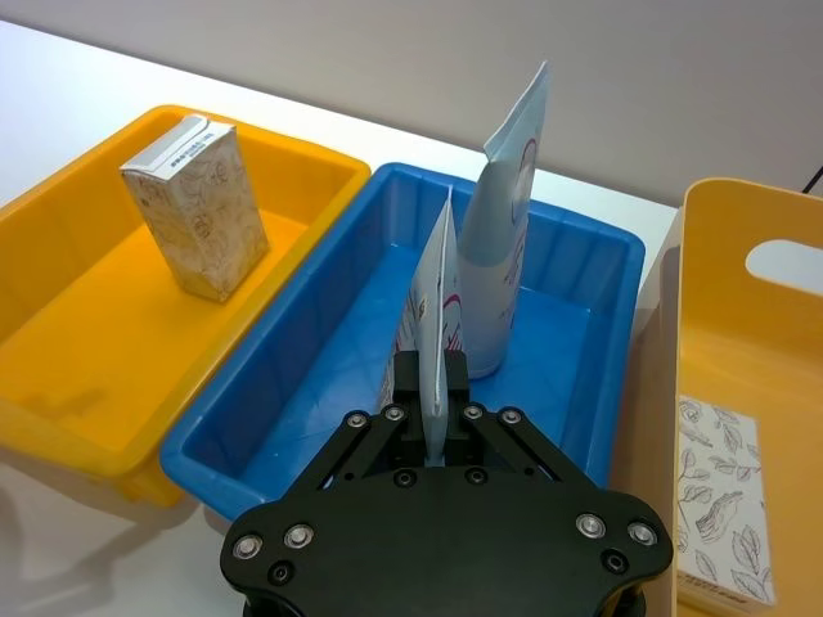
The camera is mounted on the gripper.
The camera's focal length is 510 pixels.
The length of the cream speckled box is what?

Best guess, 10.6 cm.

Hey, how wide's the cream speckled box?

About 6.5 cm across.

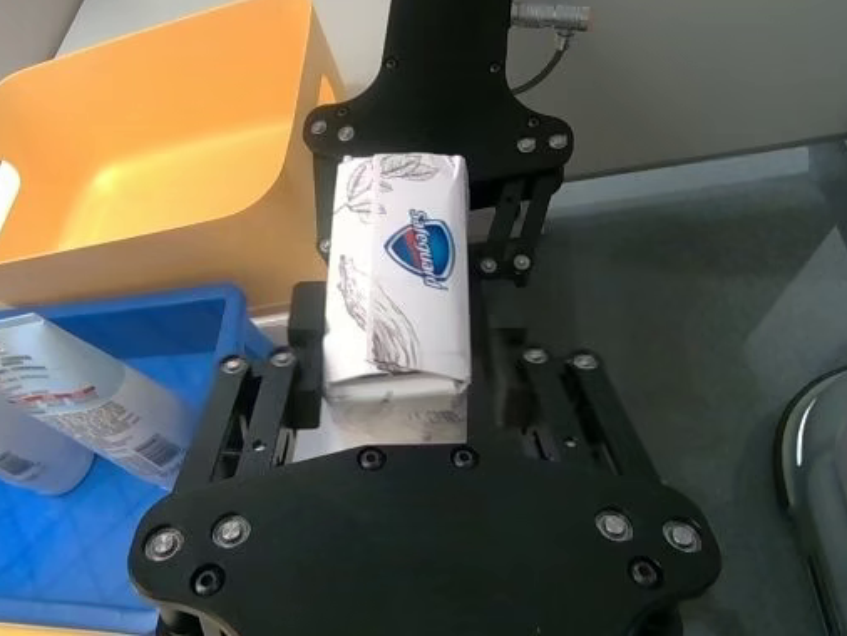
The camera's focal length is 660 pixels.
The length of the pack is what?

Best guess, 6.6 cm.

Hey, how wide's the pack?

About 3.2 cm across.

